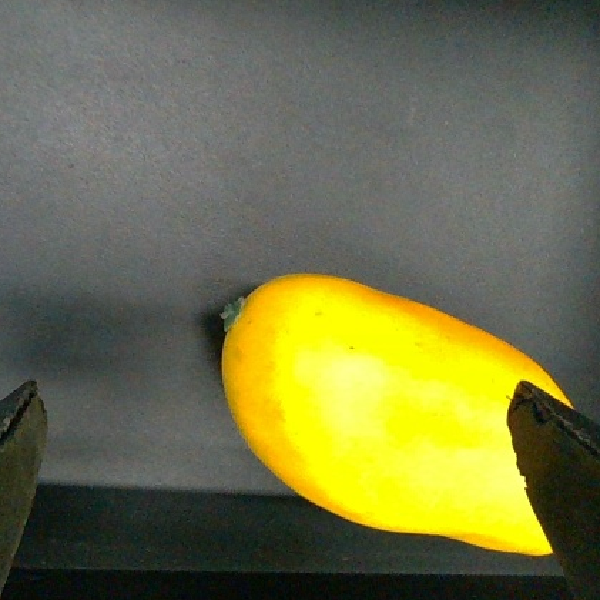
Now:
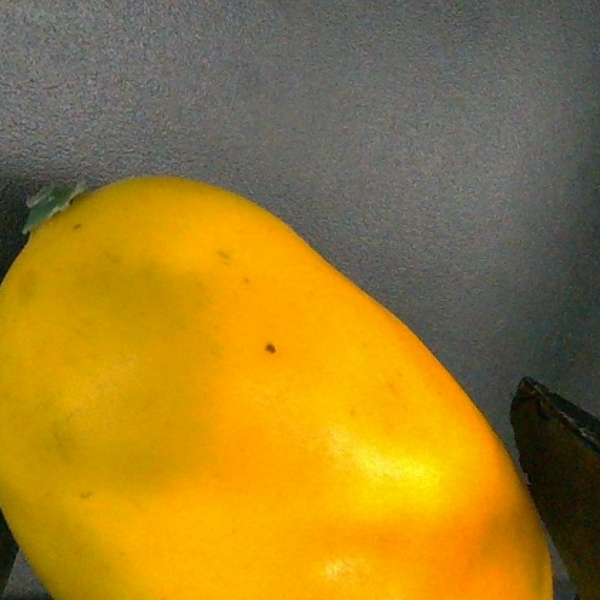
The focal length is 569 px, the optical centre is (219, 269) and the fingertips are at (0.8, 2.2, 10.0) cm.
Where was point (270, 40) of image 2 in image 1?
[384, 159]
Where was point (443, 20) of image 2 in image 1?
[488, 130]
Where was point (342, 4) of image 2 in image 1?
[424, 132]
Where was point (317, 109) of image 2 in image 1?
[416, 192]
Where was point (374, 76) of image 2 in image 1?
[449, 169]
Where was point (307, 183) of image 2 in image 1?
[415, 236]
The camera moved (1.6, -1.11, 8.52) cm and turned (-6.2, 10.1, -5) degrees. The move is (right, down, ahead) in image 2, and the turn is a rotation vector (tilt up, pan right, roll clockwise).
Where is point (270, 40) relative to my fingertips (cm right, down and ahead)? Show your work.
Match in image 1: (384, 159)
Lens distortion: small
Corrected for the turn = (384, 159) rotated by (6.2, -10.1, 5) degrees = (294, 109)
Disparity in y = 109 − 40 = 69 px
Pixels from centre = 109 − 269 = -160 px
Depth = (focal length × move down − pixels from centre × move ahead) ÷ disparity = (569 × (-1.11) − (-160) × 8.52) ÷ 69 = (-631.59 − (-1363.2)) ÷ 69 = 731.61 ÷ 69 = 10.6 cm
Right of the camera = (x − centre x) × depth ÷ focal length = (270 − 219) × 10.6 ÷ 569 = 1.0 cm
Down from the camera = (y − centre y) × depth ÷ focal length = (40 − 269) × 10.6 ÷ 569 = -4.3 cm
From the fingertips = (right, down, depth) − fingertips = (1.0, -4.3, 10.6) − (0.8, 2.2, 10.0) = (0.2, -6.5, 0.6) cm
Between the fingers? no
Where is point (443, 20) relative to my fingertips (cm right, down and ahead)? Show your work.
Match in image 1: (488, 130)
Lens distortion: small
Corrected for the turn = (488, 130) rotated by (6.2, -10.1, 5) degrees = (393, 94)
Disparity in y = 94 − 20 = 74 px
Pixels from centre = 94 − 269 = -175 px
Depth = (focal length × move down − pixels from centre × move ahead) ÷ disparity = (569 × (-1.11) − (-175) × 8.52) ÷ 74 = (-631.59 − (-1491)) ÷ 74 = 859.41 ÷ 74 = 11.6 cm
Right of the camera = (x − centre x) × depth ÷ focal length = (443 − 219) × 11.6 ÷ 569 = 4.6 cm
Down from the camera = (y − centre y) × depth ÷ focal length = (20 − 269) × 11.6 ÷ 569 = -5.1 cm
From the fingertips = (right, down, depth) − fingertips = (4.6, -5.1, 11.6) − (0.8, 2.2, 10.0) = (3.8, -7.3, 1.6) cm
Between the fingers? no
